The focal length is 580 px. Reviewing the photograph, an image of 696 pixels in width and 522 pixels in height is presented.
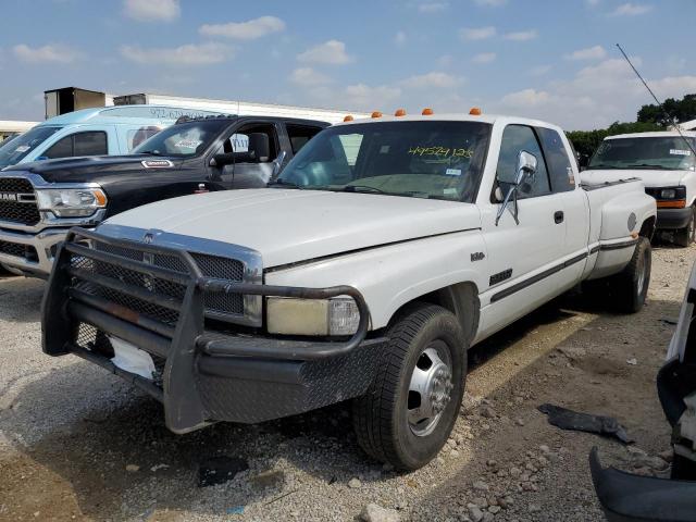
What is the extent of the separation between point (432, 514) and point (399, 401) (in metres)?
0.53

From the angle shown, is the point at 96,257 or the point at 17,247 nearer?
the point at 96,257

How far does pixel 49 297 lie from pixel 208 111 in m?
9.41

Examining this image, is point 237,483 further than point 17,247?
No

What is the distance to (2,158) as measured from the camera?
324 inches

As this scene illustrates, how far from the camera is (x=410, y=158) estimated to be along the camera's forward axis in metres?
3.80

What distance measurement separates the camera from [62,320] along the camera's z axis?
123 inches

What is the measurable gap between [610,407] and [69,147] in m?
7.60

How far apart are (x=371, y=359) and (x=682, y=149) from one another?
9225 millimetres

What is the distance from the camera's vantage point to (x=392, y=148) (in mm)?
3947

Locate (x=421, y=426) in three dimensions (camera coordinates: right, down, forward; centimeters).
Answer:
(37, 84, 298)

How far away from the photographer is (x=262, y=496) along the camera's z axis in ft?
9.09

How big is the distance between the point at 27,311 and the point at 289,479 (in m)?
4.24

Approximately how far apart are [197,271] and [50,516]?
1318 millimetres

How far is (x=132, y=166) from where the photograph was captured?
5758mm

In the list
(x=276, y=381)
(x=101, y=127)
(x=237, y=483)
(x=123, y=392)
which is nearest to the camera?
(x=276, y=381)

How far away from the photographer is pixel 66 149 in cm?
820

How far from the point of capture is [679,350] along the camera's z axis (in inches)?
93.1

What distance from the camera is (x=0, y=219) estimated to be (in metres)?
5.89

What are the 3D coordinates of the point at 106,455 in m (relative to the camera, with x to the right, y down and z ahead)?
(-1.29, 1.04, 3.13)

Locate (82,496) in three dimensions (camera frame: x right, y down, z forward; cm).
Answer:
(-125, 111, 275)

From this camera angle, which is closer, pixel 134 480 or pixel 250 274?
pixel 250 274

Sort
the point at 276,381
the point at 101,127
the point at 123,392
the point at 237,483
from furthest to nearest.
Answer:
the point at 101,127 → the point at 123,392 → the point at 237,483 → the point at 276,381
